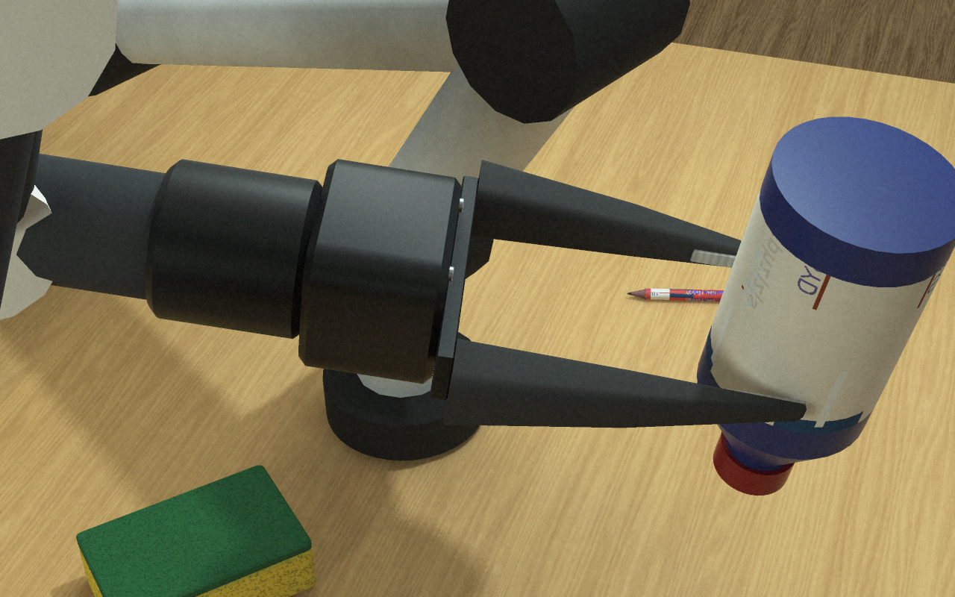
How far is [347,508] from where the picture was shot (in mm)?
849

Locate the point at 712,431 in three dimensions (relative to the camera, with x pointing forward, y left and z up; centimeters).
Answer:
(89.5, -14.0, -7.9)

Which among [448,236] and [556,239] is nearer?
[448,236]

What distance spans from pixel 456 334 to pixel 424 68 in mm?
259

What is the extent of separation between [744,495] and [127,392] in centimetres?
38.2

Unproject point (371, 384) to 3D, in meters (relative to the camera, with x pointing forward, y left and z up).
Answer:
(0.875, 0.062, -0.050)

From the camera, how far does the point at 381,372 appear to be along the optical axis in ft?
1.704

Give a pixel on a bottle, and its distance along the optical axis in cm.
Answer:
(827, 289), 47.1 cm

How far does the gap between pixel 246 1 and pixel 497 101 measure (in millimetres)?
196

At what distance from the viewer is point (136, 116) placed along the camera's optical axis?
1.201m

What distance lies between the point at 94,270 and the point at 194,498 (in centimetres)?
32.4

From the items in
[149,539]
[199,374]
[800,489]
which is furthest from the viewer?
[199,374]

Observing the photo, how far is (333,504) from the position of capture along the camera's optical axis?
853mm

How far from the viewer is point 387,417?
2.818 ft

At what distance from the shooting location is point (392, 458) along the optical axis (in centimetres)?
87.4

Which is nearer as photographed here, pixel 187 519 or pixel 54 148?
pixel 187 519

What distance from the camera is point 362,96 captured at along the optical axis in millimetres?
1220

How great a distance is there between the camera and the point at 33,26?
32.5 centimetres
